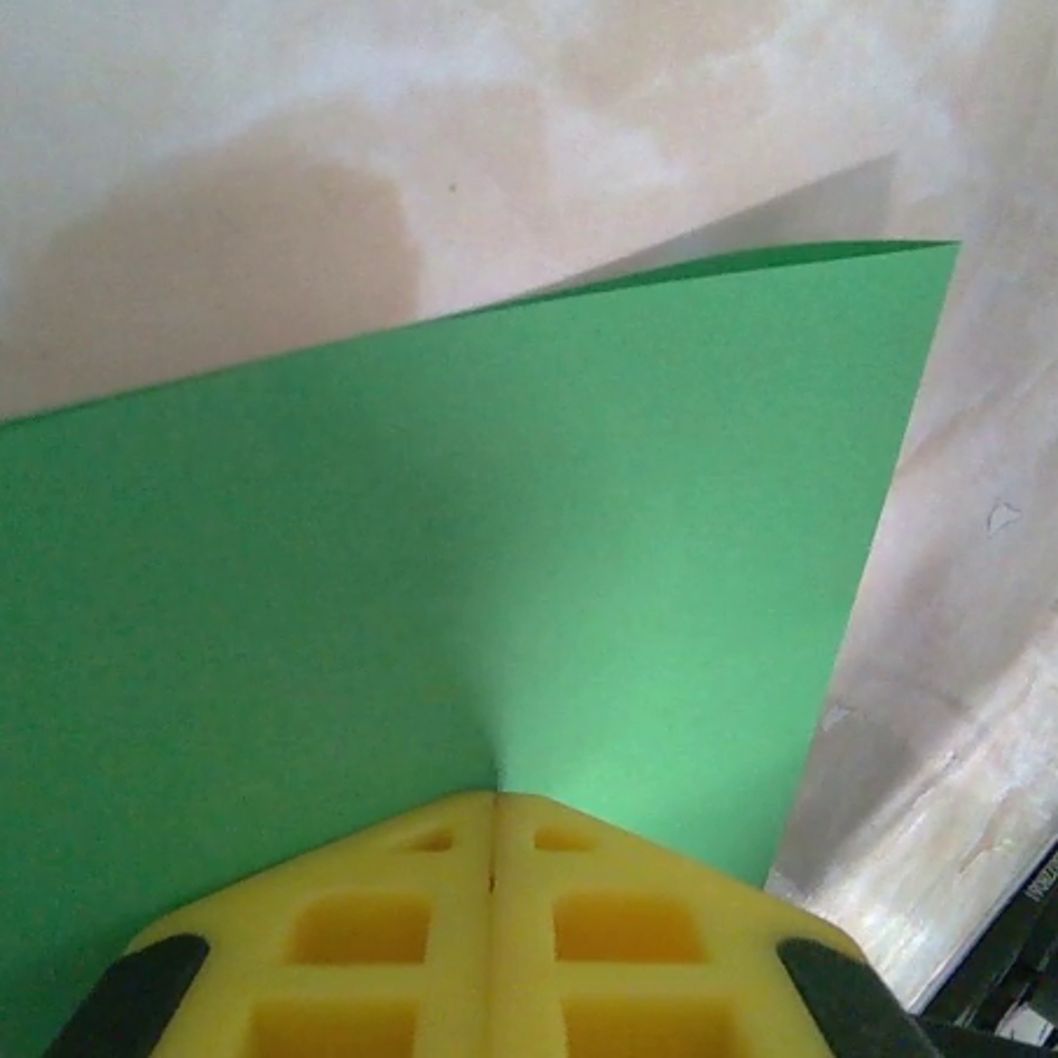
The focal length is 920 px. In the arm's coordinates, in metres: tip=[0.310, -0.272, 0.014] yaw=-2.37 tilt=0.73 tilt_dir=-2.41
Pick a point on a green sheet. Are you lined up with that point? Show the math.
Green sheet: at (166, 636)
Where the gripper would land if it went straight down: (481, 833)
Error right in the picture ≈ -0.028 m
Error up in the picture ≈ 0.039 m
Picture right, in the arm's axes = (cos(yaw), sin(yaw)) = (cos(-2.37), sin(-2.37)) = (-0.717, -0.697)
Picture up, in the arm's axes = (-sin(yaw), cos(yaw)) = (0.697, -0.717)
Move = error right * picture right + error up * picture up = -0.028 * (-0.717, -0.697) + 0.039 * (0.697, -0.717) = (0.047, -0.008) m
New position = tip + move = (0.310, -0.272) + (0.047, -0.008) = (0.357, -0.280) m
Distance to move = sqrt(0.047^2 + (-0.008)^2) = 0.048 m
Lined up (within 0.02 m)? 0.048 >= 0.02, so no
